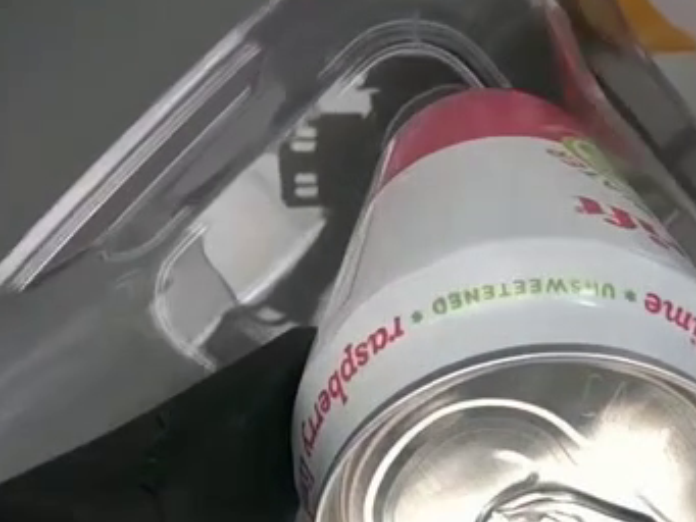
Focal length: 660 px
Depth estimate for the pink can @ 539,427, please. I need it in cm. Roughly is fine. 8 cm
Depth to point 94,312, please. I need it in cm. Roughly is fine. 26 cm
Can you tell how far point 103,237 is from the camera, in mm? 250 mm
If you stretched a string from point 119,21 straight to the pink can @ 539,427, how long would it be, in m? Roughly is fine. 0.21 m
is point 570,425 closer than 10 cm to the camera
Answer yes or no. yes
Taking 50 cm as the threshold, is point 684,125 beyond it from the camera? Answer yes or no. no
